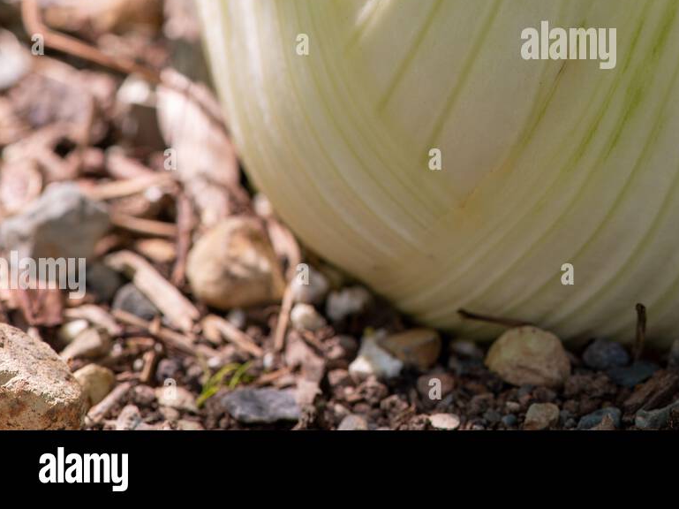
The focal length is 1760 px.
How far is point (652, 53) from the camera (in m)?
0.211
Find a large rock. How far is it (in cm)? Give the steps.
Position in the image: (235, 267)
Edge pixels: (191, 248), (284, 287)
Size in the image = √((284 - 191)² + (287 - 248)²) = 101 px
Real size ≈ 1.4 cm
Depth = focal length · real size / size in the image = 1760 · 1.4 / 101 = 24.4 cm
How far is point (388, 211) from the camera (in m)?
0.224
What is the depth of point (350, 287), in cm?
24.3
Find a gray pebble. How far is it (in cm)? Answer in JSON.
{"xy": [261, 406], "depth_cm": 22.5}
